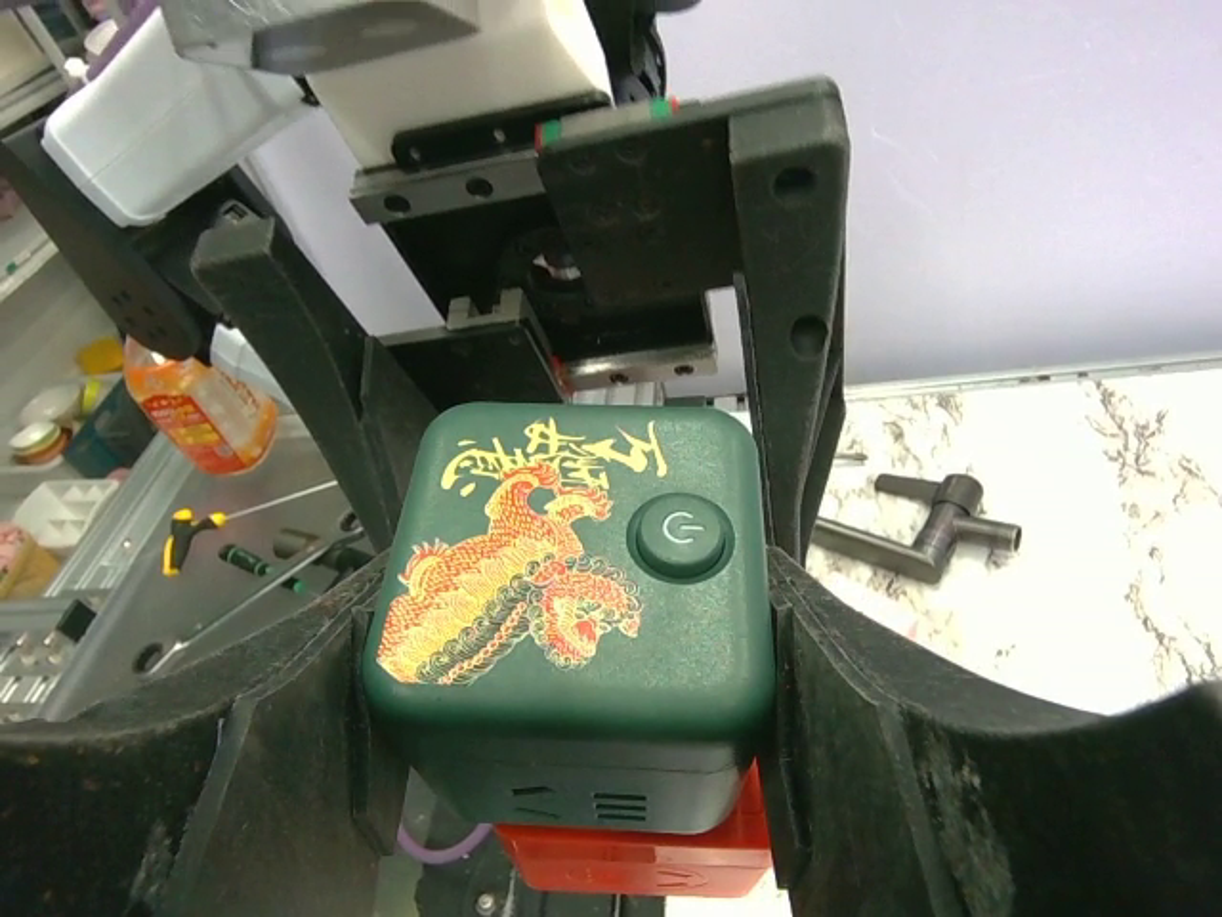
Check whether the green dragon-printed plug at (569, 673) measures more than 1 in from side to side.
Yep.
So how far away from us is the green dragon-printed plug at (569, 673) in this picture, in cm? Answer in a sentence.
The green dragon-printed plug at (569, 673) sits 9.7 cm from the camera.
